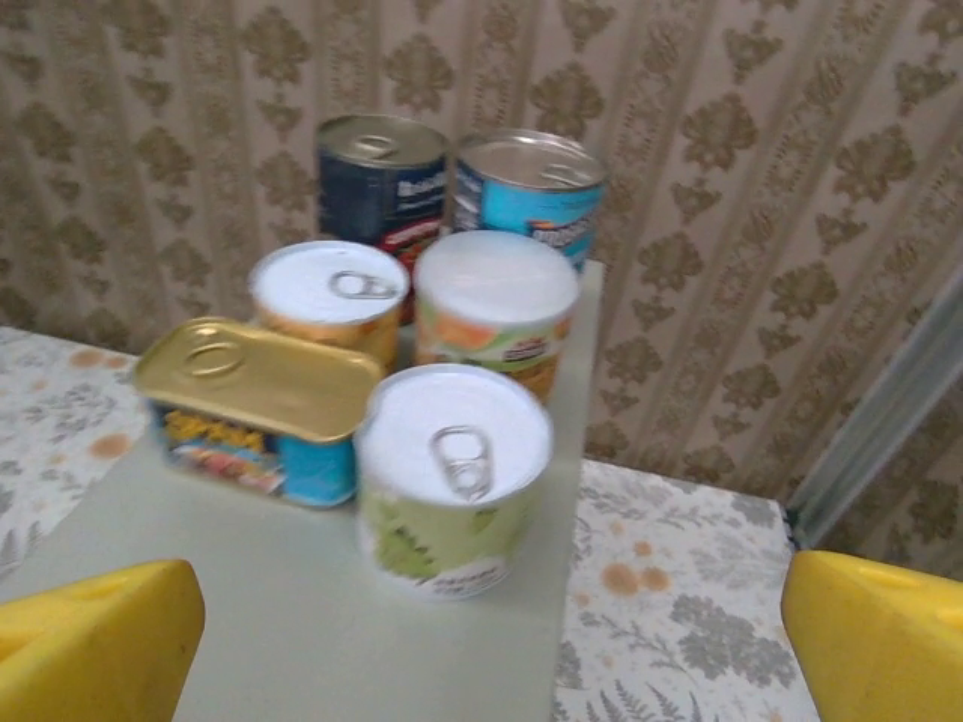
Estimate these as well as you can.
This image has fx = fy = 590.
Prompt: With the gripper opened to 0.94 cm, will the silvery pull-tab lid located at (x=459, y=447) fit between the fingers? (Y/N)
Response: N

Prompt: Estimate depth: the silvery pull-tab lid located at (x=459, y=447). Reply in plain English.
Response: Approximately 22.0 cm.

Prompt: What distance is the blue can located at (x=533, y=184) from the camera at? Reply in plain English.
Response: 29.3 cm, roughly.

